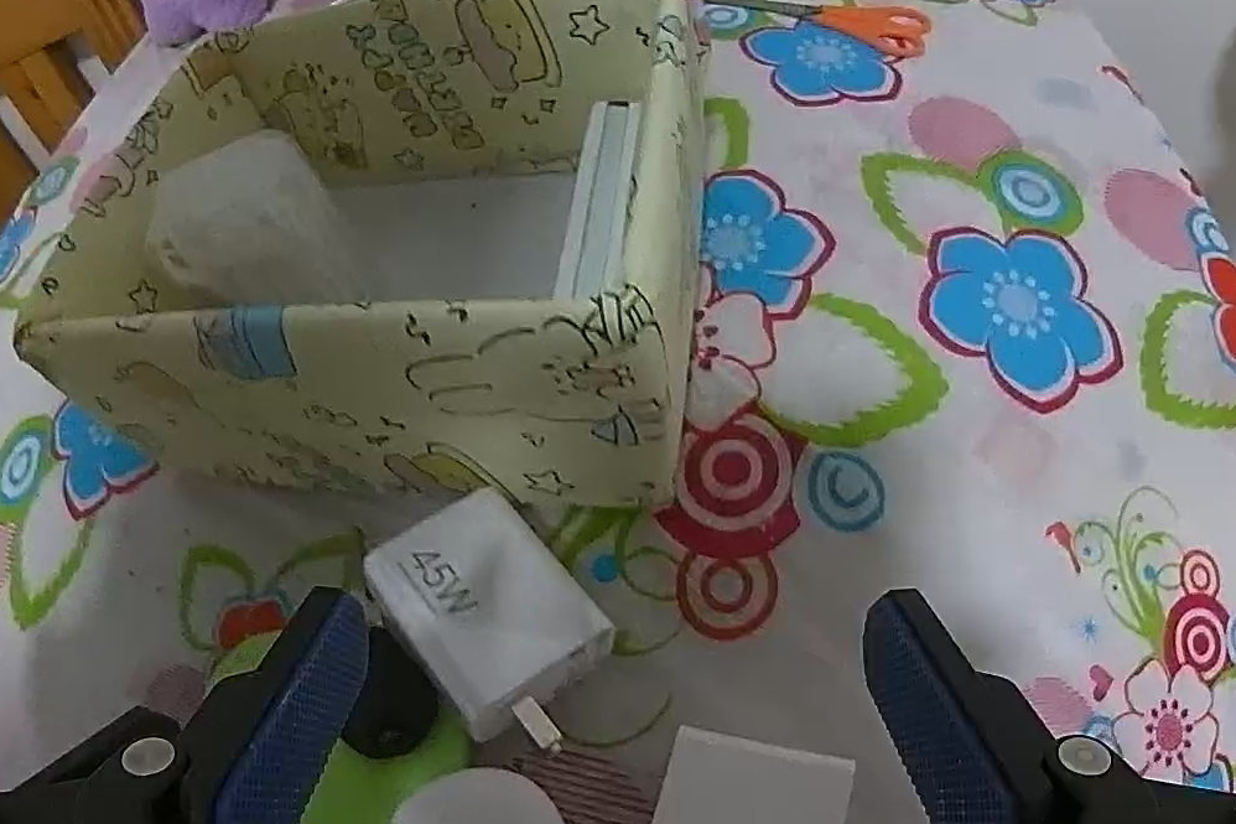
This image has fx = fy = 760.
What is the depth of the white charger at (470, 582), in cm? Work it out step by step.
Physical span: about 5.9 cm
Edge pixels: (425, 520), (553, 695)
Span in the image = sqrt((553 - 425)^2 + (695 - 520)^2) = 217 px
Depth = focal length * physical span / span in the image = 760 * 5.9 / 217 = 20.7 cm
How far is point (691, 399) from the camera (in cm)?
25.1
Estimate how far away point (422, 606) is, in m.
0.189
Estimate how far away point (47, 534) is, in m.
0.258
